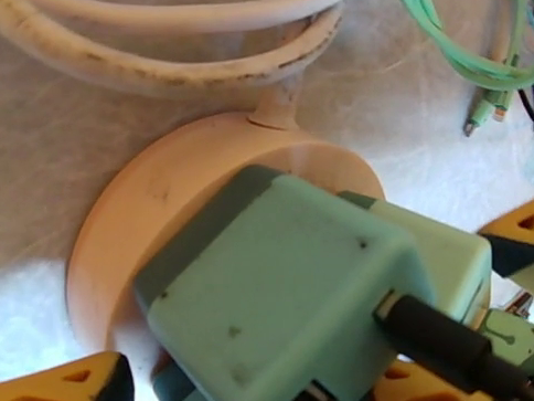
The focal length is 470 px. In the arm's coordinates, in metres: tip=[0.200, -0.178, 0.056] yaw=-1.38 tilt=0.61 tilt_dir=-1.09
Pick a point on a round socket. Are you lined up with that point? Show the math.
Round socket: pixel (146, 222)
Where the gripper would land if lowered straight down: (140, 261)
Error right in the picture ≈ -0.007 m
Error up in the picture ≈ 0.026 m
Picture right, in the arm's axes = (cos(yaw), sin(yaw)) = (cos(-1.38), sin(-1.38)) = (0.190, -0.982)
Picture up, in the arm's axes = (-sin(yaw), cos(yaw)) = (0.982, 0.190)
Move = error right × picture right + error up × picture up = -0.007 × (0.190, -0.982) + 0.026 × (0.982, 0.190) = (0.024, 0.012) m
New position = tip + move = (0.200, -0.178) + (0.024, 0.012) = (0.224, -0.166) m
Distance to move = √(0.024² + 0.012²) = 0.027 m
Lined up (within 0.02 m)? 0.027 ≥ 0.02, so no
